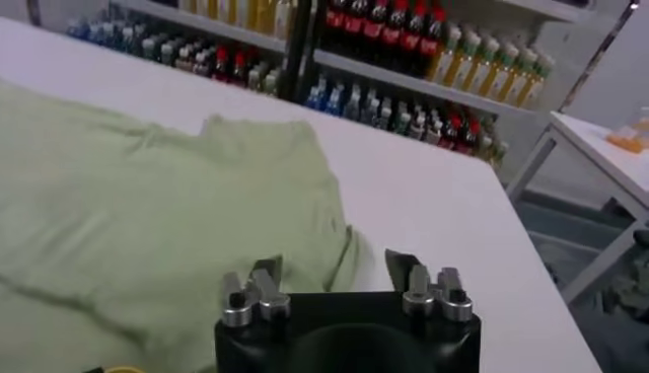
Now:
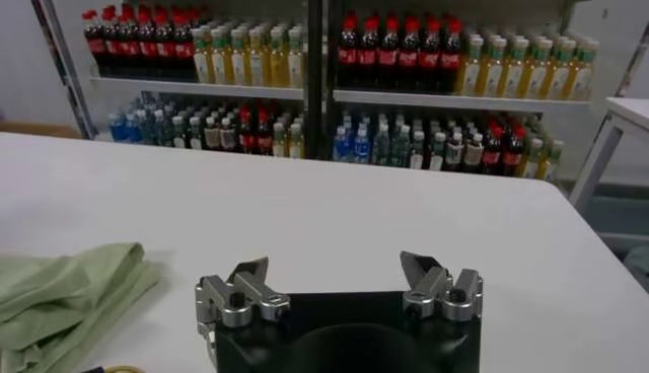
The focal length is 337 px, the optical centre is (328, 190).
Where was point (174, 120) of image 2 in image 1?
[145, 43]
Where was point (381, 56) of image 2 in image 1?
[367, 26]
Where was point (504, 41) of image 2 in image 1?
[479, 39]
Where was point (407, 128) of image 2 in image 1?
[376, 102]
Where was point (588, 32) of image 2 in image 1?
[549, 51]
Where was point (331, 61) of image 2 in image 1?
[318, 20]
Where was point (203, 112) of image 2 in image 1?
[177, 42]
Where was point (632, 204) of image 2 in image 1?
[550, 213]
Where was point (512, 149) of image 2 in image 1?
[465, 142]
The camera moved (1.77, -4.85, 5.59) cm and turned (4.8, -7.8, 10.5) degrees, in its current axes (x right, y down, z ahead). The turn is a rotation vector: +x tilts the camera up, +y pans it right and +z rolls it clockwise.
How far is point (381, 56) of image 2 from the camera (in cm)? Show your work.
In image 1: (367, 26)
Lens distortion: small
Without the rotation = (367, 26) rotated by (-4.8, 7.8, -10.5) degrees = (384, 48)
Parallax in y = 48 - 56 = -8 px, too small to triangulate
Estimated depth ≈ 117.8 cm
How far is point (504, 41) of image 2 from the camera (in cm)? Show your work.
In image 1: (479, 39)
Lens distortion: small
Without the rotation = (479, 39) rotated by (-4.8, 7.8, -10.5) degrees = (501, 33)
Parallax in y = 33 - 41 = -8 px, too small to triangulate
Estimated depth ≈ 110.5 cm
